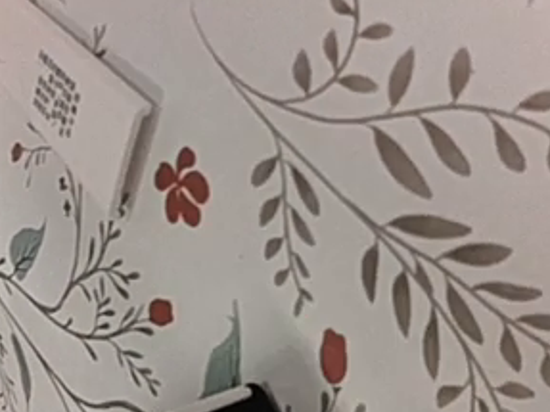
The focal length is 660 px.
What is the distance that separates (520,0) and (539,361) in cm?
4.8

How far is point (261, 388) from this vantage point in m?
0.121

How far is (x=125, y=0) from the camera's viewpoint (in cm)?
14.2

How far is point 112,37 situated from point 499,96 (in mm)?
96

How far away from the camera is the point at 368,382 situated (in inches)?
4.03

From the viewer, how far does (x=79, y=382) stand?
175 millimetres

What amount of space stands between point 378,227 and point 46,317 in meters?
0.124

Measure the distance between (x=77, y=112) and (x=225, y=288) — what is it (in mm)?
58

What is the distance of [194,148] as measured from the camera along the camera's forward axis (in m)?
0.129

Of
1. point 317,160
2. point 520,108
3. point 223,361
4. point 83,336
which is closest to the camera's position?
point 520,108

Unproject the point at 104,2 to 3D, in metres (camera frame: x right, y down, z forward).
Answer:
(-0.040, -0.049, 0.149)

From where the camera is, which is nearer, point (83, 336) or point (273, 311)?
point (273, 311)

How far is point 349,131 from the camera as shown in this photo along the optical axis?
0.102 meters

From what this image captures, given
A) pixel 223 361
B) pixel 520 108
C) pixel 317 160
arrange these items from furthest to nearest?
1. pixel 223 361
2. pixel 317 160
3. pixel 520 108

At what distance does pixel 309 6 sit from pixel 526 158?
1.75 inches

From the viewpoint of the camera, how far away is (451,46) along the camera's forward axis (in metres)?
0.088

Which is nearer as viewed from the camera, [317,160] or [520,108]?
[520,108]

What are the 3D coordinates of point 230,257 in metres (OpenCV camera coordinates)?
(-0.008, 0.010, 0.124)

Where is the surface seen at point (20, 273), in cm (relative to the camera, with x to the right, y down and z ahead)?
(-8.1, 2.0, 19.7)

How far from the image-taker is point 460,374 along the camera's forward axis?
0.295ft

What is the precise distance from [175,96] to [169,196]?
2.1 centimetres

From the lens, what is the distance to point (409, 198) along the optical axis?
0.095 metres
